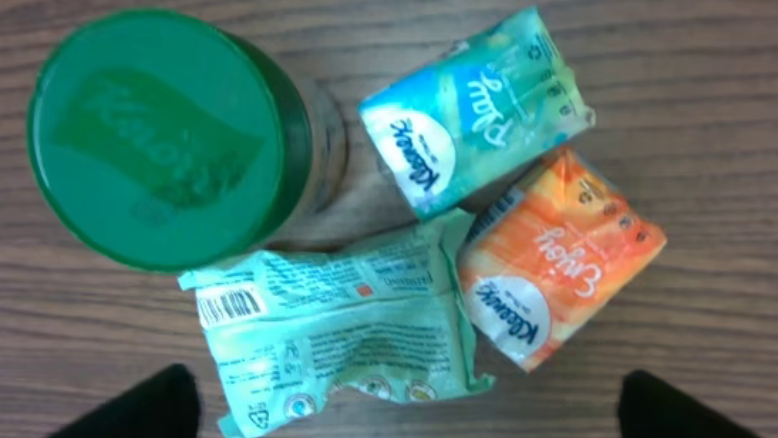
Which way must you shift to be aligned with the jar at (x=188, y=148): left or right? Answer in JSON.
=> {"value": "left"}
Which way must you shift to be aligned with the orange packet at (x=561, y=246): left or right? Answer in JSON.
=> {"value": "right"}
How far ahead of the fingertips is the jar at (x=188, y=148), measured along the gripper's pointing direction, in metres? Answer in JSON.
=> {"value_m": 0.037}
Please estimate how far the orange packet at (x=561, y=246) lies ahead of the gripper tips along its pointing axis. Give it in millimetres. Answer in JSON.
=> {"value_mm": 78}
